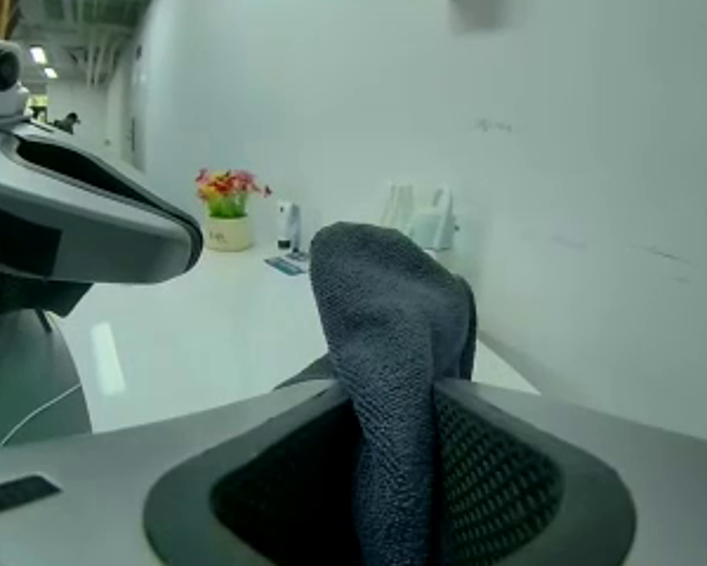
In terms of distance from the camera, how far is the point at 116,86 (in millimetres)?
3731

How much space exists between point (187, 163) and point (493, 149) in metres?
1.727

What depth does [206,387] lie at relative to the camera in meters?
0.412

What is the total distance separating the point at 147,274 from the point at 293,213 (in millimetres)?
731

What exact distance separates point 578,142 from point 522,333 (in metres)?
0.294

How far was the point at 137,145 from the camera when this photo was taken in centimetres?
327.8

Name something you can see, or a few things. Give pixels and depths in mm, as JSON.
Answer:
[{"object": "cloth", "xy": [392, 319], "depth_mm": 113}]

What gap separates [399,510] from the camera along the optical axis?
0.312 ft

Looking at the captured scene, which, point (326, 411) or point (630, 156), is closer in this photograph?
point (326, 411)

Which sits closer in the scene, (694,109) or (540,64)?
(694,109)

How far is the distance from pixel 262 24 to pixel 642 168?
3.619 feet

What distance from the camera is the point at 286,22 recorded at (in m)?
0.821

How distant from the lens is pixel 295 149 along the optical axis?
2.928ft

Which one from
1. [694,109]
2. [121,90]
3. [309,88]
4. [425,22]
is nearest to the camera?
[694,109]

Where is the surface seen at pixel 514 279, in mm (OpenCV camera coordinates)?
(241, 0, 503)

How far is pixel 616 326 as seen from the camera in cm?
39.8

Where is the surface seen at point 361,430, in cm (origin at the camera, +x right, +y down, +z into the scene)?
(0.2, 4.2, 10.1)

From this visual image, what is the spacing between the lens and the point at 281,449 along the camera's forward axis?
7.4 centimetres
